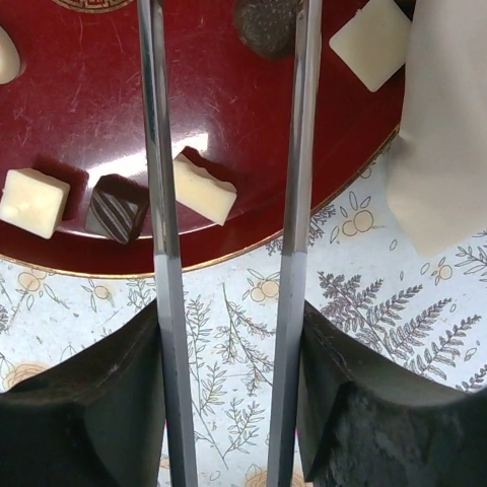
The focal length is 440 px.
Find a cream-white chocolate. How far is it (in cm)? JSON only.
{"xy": [30, 210], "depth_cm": 20.6}
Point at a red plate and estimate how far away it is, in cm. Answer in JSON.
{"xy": [57, 122], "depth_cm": 20.6}
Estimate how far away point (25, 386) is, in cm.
7.2
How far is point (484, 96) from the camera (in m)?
0.153
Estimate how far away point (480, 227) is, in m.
0.189
